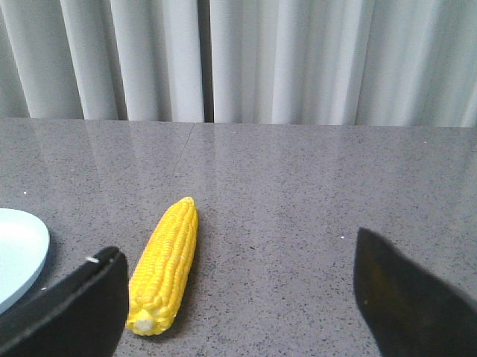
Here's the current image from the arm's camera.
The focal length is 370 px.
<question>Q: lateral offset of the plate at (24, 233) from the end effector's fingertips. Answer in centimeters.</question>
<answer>24.5 left</answer>
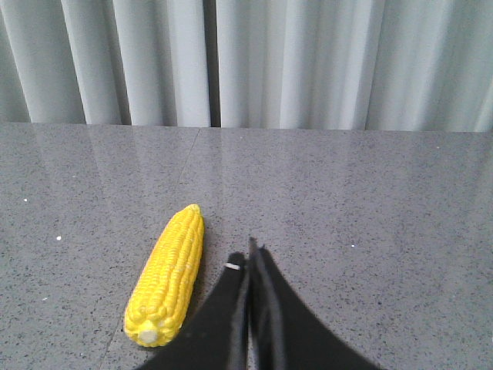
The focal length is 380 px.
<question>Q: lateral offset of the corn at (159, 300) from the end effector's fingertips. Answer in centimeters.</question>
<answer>7.0 left</answer>
